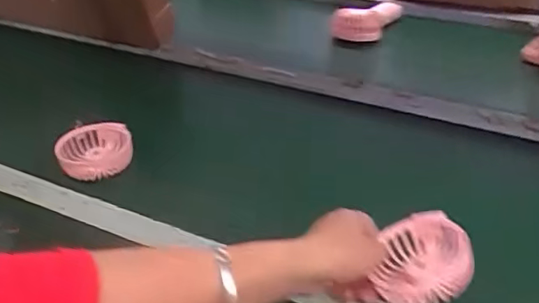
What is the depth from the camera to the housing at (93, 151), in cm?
69.3
